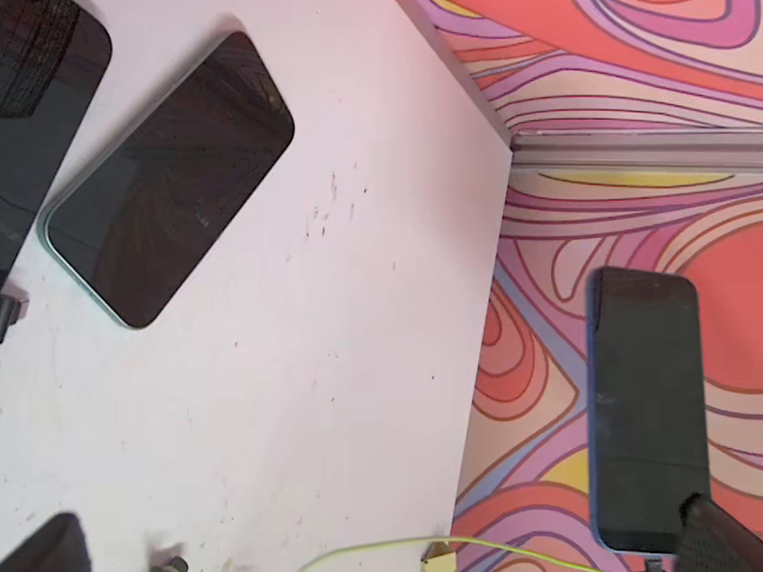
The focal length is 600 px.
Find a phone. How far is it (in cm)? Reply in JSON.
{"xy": [136, 224], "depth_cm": 28.2}
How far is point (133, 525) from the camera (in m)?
0.294
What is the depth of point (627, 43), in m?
0.531
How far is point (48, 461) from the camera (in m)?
0.258
